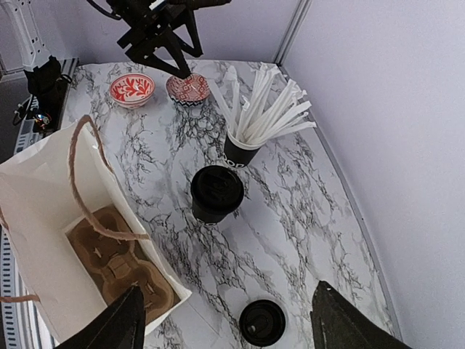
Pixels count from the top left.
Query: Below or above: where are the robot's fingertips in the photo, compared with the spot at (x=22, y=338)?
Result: In the photo, the robot's fingertips are above the spot at (x=22, y=338).
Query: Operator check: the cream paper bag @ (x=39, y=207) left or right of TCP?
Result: Hmm, left.
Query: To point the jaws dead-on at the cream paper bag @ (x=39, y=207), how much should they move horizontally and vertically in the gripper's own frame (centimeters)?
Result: Aligning the claw with the cream paper bag @ (x=39, y=207) in the gripper's frame takes 26 cm to the left and 8 cm down.
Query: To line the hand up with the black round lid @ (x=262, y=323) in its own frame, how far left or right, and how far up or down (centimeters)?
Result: You'd move 7 cm to the right and 34 cm down.
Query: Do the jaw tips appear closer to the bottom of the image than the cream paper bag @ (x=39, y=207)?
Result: Yes.
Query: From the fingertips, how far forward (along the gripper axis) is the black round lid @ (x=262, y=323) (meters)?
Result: That'd be 0.18 m.
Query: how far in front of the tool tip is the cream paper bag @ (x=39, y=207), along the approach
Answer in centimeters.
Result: 17 cm in the pointing direction.
